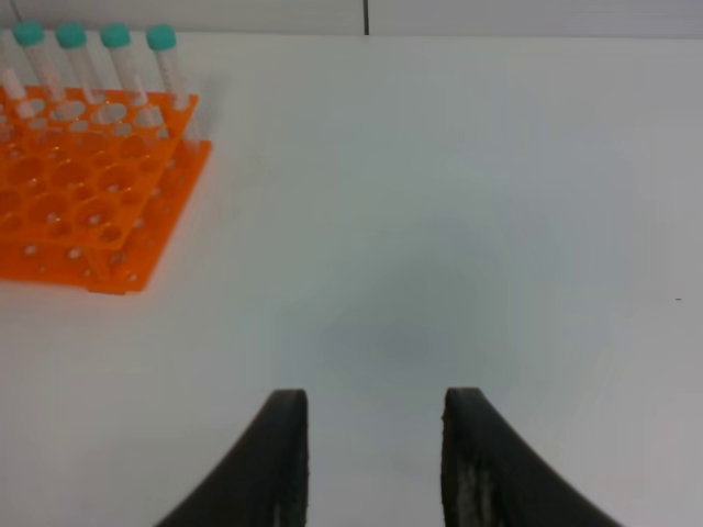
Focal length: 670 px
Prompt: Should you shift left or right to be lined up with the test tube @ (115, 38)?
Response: Left.

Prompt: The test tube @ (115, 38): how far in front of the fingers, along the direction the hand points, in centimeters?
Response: 41.6 cm.

